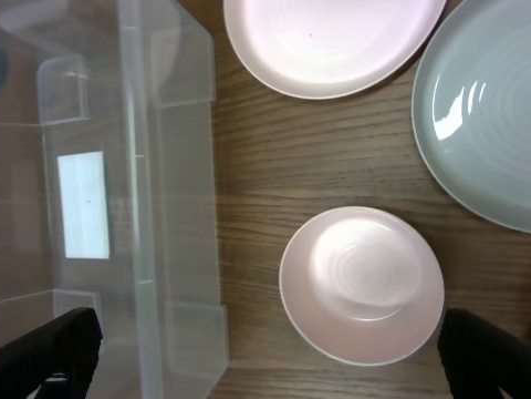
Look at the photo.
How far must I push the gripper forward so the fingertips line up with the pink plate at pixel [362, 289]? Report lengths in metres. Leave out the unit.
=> 0.177
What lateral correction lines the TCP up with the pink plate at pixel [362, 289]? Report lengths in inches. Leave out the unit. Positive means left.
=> -3.3
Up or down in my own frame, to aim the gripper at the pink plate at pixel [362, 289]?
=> down
